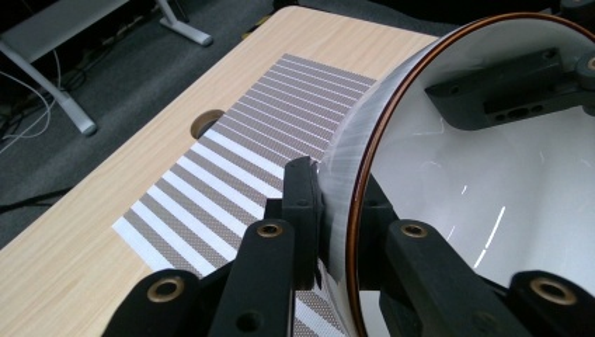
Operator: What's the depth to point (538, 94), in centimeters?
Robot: 8.5 centimeters.
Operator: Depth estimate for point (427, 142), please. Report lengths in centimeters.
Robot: 12.9 centimeters.
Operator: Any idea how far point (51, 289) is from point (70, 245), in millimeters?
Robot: 45 millimeters.
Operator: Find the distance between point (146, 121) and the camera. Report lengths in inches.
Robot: 56.5 inches.
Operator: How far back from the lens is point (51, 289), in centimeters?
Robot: 29.3 centimeters.
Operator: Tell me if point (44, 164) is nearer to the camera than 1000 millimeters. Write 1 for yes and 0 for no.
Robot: 0
